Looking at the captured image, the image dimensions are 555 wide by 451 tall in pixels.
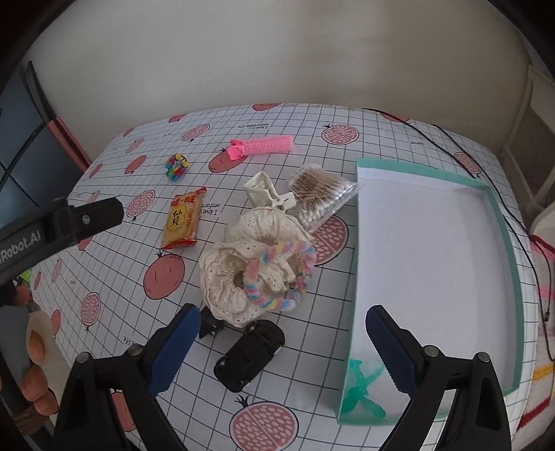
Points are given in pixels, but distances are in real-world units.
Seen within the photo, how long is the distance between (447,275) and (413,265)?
48 mm

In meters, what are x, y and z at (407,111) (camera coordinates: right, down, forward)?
(0.313, -0.328, 0.382)

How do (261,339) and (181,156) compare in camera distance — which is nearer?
(261,339)

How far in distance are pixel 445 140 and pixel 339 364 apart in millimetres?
443

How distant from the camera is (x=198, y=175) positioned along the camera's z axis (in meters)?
0.334

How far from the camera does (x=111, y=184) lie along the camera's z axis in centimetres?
40.7

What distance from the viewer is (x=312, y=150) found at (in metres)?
0.317

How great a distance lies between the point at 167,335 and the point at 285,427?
0.161 meters

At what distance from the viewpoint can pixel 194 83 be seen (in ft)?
1.571

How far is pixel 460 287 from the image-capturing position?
17.4cm

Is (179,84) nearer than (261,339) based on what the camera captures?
No

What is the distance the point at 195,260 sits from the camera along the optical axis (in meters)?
0.251

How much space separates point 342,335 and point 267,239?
0.115m

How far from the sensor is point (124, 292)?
0.246 metres

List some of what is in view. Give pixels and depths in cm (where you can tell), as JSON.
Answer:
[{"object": "black toy car", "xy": [250, 353], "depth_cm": 16.5}, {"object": "green toy", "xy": [360, 388], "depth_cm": 14.7}, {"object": "teal box", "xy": [500, 222]}]

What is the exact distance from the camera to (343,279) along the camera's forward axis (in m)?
0.210

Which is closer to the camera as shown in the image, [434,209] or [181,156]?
[434,209]

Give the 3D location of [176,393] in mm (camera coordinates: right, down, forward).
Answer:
(-115, 165, 172)
